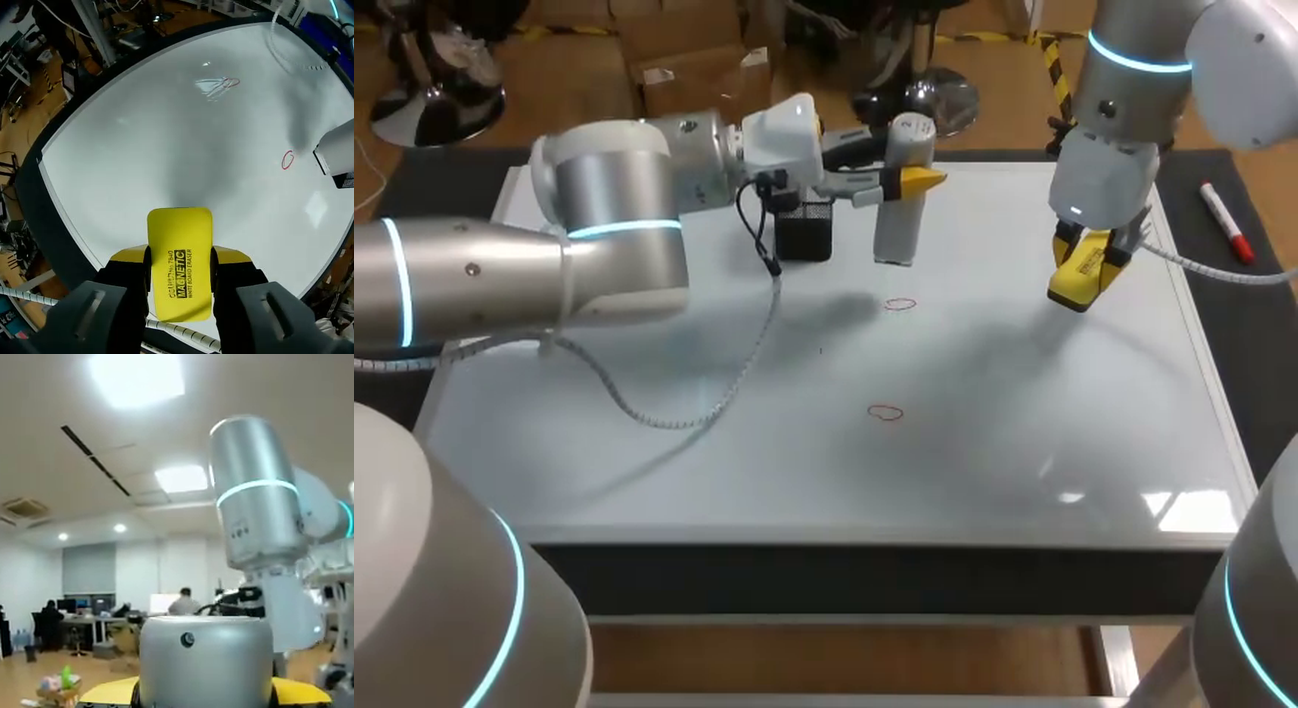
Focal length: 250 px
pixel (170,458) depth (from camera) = 2.8 meters
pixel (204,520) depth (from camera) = 4.6 meters
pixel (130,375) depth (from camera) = 1.6 meters
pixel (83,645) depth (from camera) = 4.5 meters
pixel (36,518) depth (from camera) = 4.1 meters
